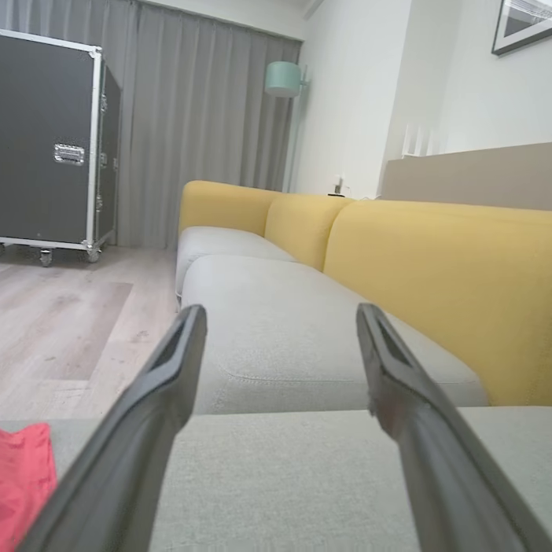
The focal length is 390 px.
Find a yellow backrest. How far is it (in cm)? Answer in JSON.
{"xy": [528, 285], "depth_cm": 74.5}
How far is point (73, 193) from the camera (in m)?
2.266
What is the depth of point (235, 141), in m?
3.492
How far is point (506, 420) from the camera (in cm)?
51.8
